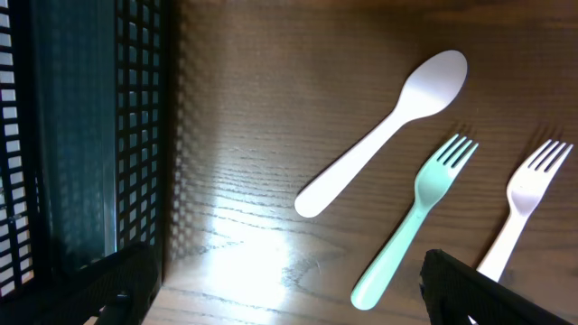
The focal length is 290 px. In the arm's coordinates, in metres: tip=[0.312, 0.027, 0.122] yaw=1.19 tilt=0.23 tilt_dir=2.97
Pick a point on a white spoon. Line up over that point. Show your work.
White spoon: pixel (434, 82)
Spot straight below the gripper: (295, 170)
Gap right in the image ≈ 0.096 m
Gap up in the image ≈ 0.067 m
Image right, in the arm's axes = (cos(yaw), sin(yaw)) = (cos(1.19), sin(1.19)) = (0.372, 0.928)
Image up, in the arm's axes = (-sin(yaw), cos(yaw)) = (-0.928, 0.372)
Move = gap right × image right + gap up × image up = 0.096 × (0.372, 0.928) + 0.067 × (-0.928, 0.372) = (-0.026, 0.114) m
Goal = tip + move = (0.312, 0.027) + (-0.026, 0.114) = (0.286, 0.141) m
Length of the move = √((-0.026)² + 0.114²) = 0.117 m
Lined up to begin with (within 0.02 m)? 0.117 ≥ 0.02, so no
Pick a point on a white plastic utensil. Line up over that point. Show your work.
White plastic utensil: pixel (530, 180)
Spot straight below the gripper: (295, 170)
Gap right in the image ≈ 0.173 m
Gap up in the image ≈ -0.001 m
Image right, in the arm's axes = (cos(yaw), sin(yaw)) = (cos(1.19), sin(1.19)) = (0.372, 0.928)
Image up, in the arm's axes = (-sin(yaw), cos(yaw)) = (-0.928, 0.372)
Move = gap right × image right + gap up × image up = 0.173 × (0.372, 0.928) + (-0.001) × (-0.928, 0.372) = (0.065, 0.160) m
Goal = tip + move = (0.312, 0.027) + (0.065, 0.160) = (0.377, 0.187) m
Length of the move = √(0.065² + 0.160²) = 0.173 m
Lined up to begin with (within 0.02 m)? 0.173 ≥ 0.02, so no
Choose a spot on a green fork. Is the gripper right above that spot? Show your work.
Green fork: pixel (442, 167)
Spot straight below the gripper: (295, 170)
Gap right in the image ≈ 0.108 m
Gap up in the image ≈ 0.007 m
Image right, in the arm's axes = (cos(yaw), sin(yaw)) = (cos(1.19), sin(1.19)) = (0.372, 0.928)
Image up, in the arm's axes = (-sin(yaw), cos(yaw)) = (-0.928, 0.372)
Move = gap right × image right + gap up × image up = 0.108 × (0.372, 0.928) + 0.007 × (-0.928, 0.372) = (0.034, 0.103) m
Goal = tip + move = (0.312, 0.027) + (0.034, 0.103) = (0.346, 0.130) m
Length of the move = √(0.034² + 0.103²) = 0.108 m
Lined up (within 0.02 m)? 0.108 ≥ 0.02, so no
